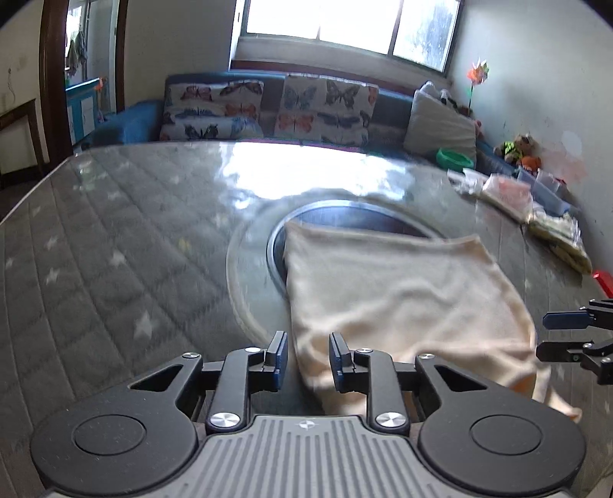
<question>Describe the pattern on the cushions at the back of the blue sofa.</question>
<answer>They are printed with butterflies in dark and reddish colours on a pale background.</answer>
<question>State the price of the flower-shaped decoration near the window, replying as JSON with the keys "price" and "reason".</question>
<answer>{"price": null, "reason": "The price can't be told from the photo."}</answer>
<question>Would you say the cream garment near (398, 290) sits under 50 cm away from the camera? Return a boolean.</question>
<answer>True</answer>
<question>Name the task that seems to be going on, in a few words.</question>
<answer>Handling or folding a cloth item</answer>
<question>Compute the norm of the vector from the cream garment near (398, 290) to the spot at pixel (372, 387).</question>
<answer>~21.3 cm</answer>
